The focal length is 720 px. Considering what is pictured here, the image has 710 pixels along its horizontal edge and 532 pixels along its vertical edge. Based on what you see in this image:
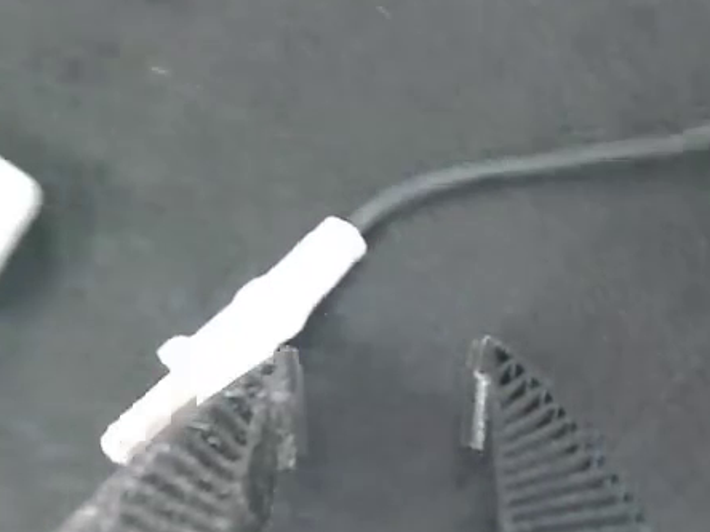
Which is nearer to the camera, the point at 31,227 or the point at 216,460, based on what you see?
the point at 216,460

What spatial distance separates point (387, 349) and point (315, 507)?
0.106 feet

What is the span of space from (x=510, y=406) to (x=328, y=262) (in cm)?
4.1

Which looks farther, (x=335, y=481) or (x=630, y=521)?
(x=335, y=481)

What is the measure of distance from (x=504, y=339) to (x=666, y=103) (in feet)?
0.18

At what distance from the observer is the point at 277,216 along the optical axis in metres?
0.13

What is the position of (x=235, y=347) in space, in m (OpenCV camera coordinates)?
(-0.021, 0.014, 0.127)

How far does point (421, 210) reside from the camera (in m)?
0.13

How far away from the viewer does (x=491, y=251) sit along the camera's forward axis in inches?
5.30

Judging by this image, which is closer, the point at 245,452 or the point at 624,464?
the point at 245,452

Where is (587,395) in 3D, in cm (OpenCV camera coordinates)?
(4.5, 2.5, 14.0)

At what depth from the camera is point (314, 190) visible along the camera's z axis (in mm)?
129

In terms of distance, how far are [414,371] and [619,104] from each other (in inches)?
2.47

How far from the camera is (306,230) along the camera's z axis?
0.13 m

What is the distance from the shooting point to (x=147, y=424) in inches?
4.94

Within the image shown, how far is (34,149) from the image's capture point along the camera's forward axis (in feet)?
0.40

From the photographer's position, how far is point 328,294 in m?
0.13
